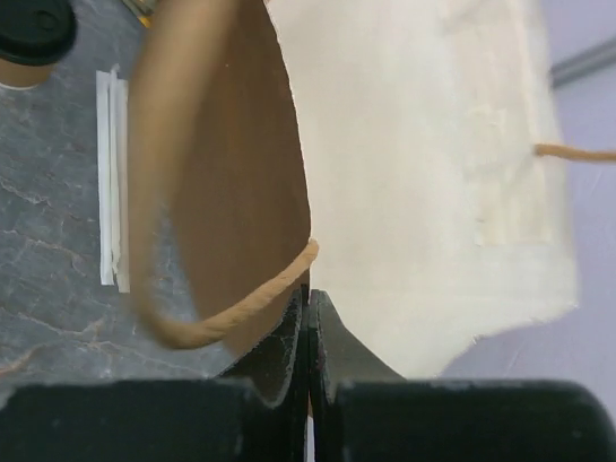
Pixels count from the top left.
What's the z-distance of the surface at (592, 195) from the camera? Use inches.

Its depth is about 19 inches.

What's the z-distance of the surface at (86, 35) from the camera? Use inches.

Its depth is about 20 inches.

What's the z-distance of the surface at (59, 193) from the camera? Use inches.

Its depth is about 18 inches.

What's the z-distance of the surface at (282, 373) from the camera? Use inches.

Its depth is about 3 inches.

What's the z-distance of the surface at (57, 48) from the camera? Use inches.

Its depth is about 15 inches.

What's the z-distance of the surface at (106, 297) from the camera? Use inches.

Its depth is about 18 inches.

